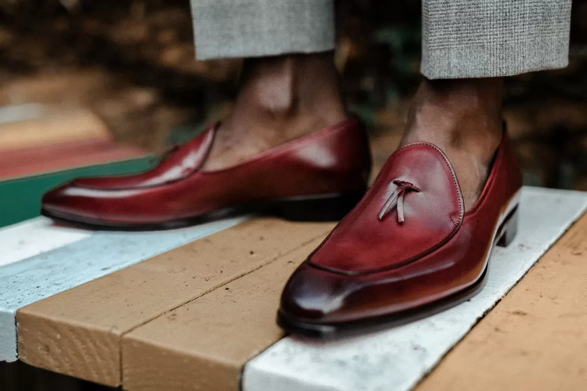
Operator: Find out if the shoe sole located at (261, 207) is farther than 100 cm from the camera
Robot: No
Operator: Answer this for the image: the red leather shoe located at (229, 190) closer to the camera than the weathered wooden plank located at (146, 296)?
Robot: No
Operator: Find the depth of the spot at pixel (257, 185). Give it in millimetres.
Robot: 780
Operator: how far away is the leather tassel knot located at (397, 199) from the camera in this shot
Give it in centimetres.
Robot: 59.9
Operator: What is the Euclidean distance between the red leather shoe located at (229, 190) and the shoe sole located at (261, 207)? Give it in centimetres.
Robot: 3.5
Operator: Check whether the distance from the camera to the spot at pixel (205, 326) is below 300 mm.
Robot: No
